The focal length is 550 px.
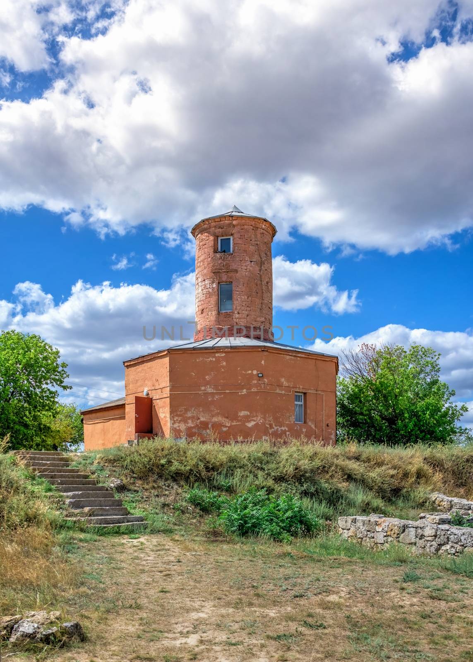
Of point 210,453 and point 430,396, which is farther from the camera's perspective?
point 430,396

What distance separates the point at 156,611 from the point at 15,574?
2.05 m

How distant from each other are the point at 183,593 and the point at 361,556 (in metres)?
3.78

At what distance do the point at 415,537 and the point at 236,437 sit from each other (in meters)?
8.75

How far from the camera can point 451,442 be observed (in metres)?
27.1

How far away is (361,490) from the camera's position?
1592cm

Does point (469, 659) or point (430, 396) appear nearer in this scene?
point (469, 659)

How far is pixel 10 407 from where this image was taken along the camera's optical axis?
24.9 metres

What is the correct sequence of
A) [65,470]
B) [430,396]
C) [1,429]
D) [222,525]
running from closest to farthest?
[222,525] < [65,470] < [1,429] < [430,396]

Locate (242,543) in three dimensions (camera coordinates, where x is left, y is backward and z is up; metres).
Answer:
(-0.12, -11.31, -4.39)

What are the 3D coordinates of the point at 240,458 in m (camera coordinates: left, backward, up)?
(-0.11, -15.77, -3.65)

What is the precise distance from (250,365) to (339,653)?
1398cm

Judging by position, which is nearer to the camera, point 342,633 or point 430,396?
point 342,633

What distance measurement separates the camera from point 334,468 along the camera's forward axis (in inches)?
658

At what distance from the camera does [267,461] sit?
1608 cm

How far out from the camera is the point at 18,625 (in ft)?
18.7

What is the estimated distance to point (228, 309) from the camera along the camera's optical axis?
23.0 meters

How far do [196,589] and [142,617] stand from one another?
141 centimetres

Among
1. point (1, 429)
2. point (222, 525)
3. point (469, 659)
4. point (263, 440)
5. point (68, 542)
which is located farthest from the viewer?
point (1, 429)

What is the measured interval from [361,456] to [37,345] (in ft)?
55.0

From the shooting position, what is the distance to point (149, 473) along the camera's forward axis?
14.9 meters

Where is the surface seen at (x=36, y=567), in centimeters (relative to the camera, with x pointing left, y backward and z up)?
(283, -776, -333)

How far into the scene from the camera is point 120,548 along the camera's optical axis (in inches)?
410
